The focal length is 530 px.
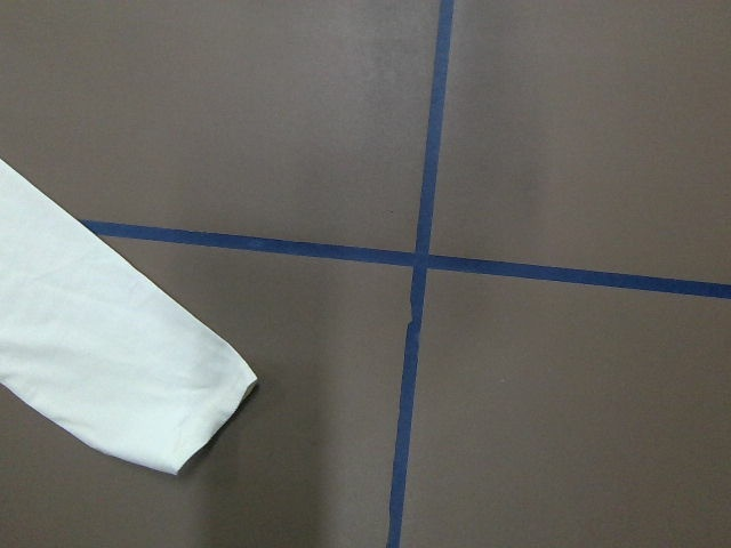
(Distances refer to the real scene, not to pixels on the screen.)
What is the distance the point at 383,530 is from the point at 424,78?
12.77 inches

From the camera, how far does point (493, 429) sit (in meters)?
0.371

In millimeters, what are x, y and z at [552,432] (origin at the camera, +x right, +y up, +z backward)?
(130, -112, -370)

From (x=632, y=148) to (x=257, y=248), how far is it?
277 millimetres

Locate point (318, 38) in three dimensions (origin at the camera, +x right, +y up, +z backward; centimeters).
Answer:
(-3.6, 17.2, -38.7)

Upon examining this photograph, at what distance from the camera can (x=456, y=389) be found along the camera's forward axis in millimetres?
373

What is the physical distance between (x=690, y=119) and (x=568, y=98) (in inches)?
3.43

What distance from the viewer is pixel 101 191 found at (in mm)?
390

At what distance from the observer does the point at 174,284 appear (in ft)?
1.265

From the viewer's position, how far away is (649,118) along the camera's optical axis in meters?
0.375

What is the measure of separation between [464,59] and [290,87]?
12.8 centimetres

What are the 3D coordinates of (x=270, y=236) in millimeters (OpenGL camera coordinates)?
(-70, 26, -383)

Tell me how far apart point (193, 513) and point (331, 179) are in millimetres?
260

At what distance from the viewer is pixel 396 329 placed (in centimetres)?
37.7

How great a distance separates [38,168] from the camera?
393 millimetres

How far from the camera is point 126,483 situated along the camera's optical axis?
0.382 meters

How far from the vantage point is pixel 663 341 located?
369 mm

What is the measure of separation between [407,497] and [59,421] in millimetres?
257
